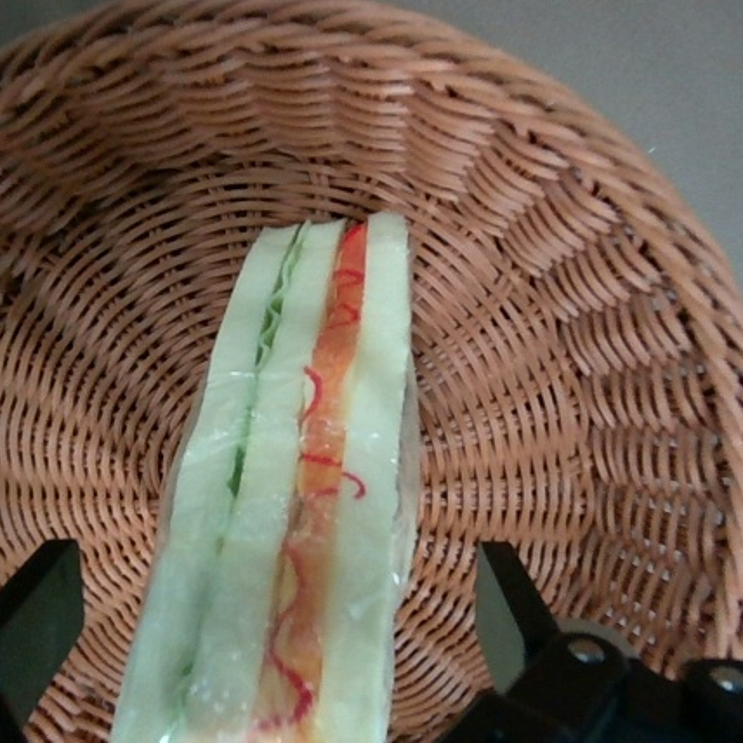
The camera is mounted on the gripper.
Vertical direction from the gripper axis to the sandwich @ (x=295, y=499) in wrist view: up
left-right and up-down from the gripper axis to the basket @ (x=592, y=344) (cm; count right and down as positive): [9.2, -4.2]
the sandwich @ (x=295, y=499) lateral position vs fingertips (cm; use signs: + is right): 0.4
